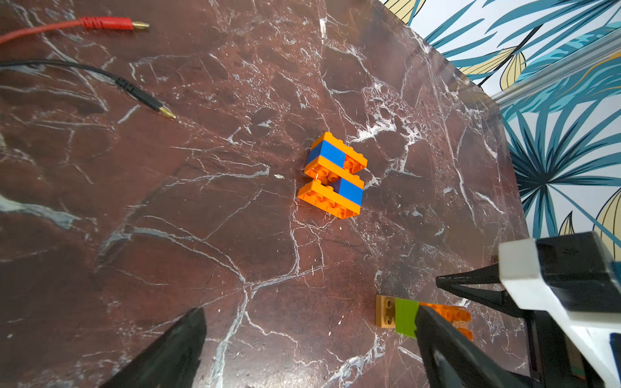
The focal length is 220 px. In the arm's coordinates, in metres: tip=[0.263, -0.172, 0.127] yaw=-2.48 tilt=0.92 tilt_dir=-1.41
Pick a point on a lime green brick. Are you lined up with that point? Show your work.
Lime green brick: at (406, 307)
Going straight down, the gripper lands at: (238, 291)
Gap right in the picture ≈ 0.162 m
Gap up in the picture ≈ -0.020 m
Picture right, in the arm's axes = (cos(yaw), sin(yaw)) = (cos(-2.48), sin(-2.48)) = (-0.789, -0.614)
Picture up, in the arm's axes = (-sin(yaw), cos(yaw)) = (0.614, -0.789)
Move = gap right · picture right + gap up · picture up = 0.162 · (-0.789, -0.614) + (-0.020) · (0.614, -0.789) = (-0.140, -0.084) m
Goal = tip + move = (0.263, -0.172) + (-0.140, -0.084) = (0.123, -0.256) m
Length of the move = √((-0.140)² + (-0.084)²) = 0.163 m
Lined up (within 0.02 m)? 0.163 ≥ 0.02, so no
